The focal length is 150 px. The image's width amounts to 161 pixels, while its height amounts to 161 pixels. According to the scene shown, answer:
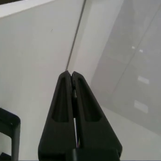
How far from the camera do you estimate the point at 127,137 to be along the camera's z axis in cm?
102.2

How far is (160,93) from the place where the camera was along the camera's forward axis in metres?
1.04

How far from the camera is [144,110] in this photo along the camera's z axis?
1.14 metres

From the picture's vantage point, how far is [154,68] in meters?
0.98

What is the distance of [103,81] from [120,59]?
221 mm

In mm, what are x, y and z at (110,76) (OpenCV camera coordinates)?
(209, -27, 1104)

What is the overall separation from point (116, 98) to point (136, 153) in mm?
383

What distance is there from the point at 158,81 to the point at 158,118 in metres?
0.29

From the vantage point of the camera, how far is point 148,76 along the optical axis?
1.02 metres

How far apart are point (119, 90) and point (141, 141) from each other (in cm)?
35.9

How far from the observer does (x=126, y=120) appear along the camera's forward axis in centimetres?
112.4

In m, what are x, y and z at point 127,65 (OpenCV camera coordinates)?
(0.303, -0.098, 1.025)

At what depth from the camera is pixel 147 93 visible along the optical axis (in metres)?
1.07

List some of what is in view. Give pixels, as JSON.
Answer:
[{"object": "black door handle", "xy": [7, 131]}]

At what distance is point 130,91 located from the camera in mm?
1111
